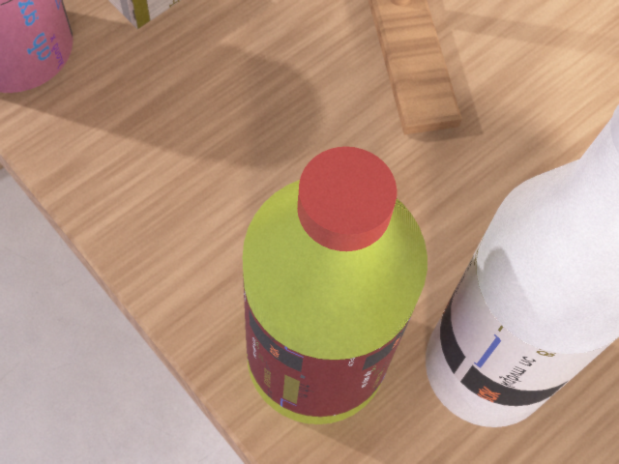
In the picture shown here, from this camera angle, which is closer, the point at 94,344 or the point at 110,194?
the point at 110,194

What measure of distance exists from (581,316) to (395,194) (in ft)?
0.242

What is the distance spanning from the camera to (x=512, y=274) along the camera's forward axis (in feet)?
1.007

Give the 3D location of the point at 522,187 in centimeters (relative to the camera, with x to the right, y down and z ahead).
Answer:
(7.2, -1.5, 31.8)

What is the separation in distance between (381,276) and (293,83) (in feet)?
0.720

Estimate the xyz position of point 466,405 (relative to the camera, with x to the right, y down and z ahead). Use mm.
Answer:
(69, 77, 414)

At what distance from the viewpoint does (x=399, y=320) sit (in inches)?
12.72

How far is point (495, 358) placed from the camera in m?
0.354

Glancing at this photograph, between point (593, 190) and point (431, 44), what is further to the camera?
point (431, 44)

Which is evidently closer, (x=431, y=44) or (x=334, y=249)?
(x=334, y=249)

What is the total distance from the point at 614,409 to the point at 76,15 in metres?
0.346

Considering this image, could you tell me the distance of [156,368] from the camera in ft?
4.525

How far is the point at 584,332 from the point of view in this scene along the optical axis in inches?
12.03

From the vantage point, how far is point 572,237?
0.282 meters

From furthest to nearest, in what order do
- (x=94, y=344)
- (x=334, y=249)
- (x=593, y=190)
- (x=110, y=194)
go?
(x=94, y=344) > (x=110, y=194) > (x=334, y=249) > (x=593, y=190)

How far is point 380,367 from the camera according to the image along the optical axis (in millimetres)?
373

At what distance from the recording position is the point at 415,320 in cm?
45.1

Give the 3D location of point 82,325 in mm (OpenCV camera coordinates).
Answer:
(-339, 139, 1401)

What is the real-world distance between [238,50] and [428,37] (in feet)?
0.339

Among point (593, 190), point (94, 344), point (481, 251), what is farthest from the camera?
point (94, 344)

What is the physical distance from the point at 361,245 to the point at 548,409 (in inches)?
7.59

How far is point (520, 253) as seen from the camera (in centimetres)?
30.2

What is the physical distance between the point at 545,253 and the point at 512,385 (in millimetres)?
93
